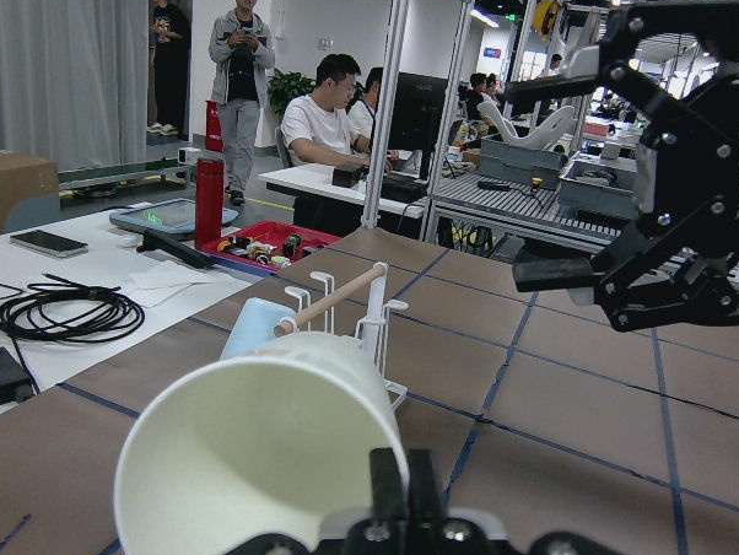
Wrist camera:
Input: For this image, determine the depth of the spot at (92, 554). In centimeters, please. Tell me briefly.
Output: About 47.9 centimetres from the camera.
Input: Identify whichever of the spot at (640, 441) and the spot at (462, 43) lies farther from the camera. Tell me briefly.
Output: Looks like the spot at (462, 43).
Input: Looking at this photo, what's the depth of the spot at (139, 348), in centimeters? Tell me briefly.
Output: The camera is 79.1 centimetres from the spot at (139, 348).
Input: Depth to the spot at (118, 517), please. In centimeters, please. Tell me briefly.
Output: 16.3 centimetres or so.
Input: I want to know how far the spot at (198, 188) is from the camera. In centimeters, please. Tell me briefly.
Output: Looks like 133.8 centimetres.
